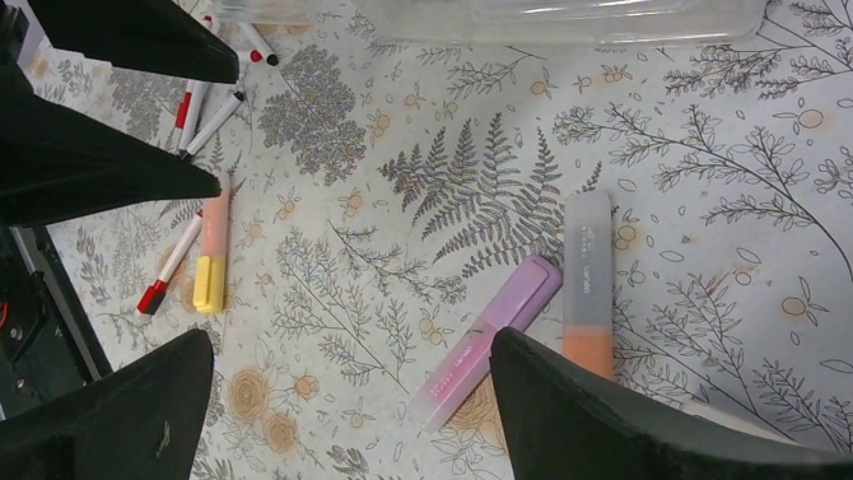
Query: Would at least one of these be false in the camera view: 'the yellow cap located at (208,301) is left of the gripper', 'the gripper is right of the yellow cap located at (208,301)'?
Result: no
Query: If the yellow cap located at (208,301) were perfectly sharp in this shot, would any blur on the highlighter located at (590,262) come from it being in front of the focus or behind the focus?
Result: in front of the focus
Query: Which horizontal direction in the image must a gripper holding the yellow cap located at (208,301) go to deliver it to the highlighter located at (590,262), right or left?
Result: right
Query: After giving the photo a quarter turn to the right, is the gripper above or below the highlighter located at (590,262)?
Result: above
